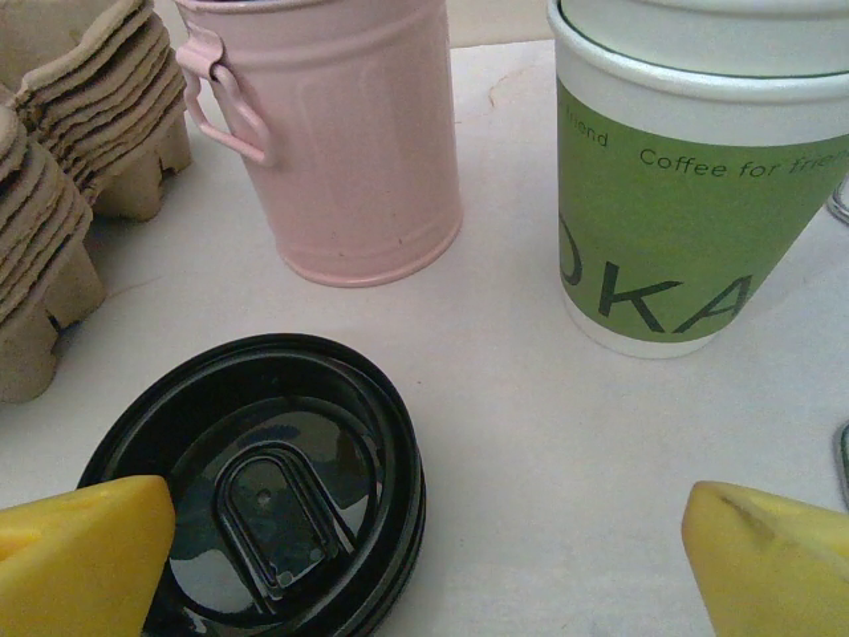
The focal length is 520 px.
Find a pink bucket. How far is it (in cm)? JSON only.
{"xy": [332, 134], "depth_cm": 17.1}
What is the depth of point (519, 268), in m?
0.224
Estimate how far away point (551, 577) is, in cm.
14.7
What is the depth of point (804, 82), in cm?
9.7
